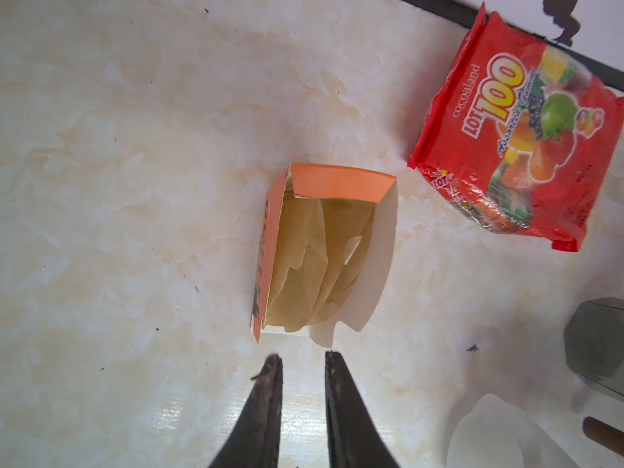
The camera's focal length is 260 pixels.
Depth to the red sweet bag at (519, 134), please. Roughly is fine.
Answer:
9 in
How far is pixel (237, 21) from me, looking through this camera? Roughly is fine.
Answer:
8 in
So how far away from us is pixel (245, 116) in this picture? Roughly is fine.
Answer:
9 in
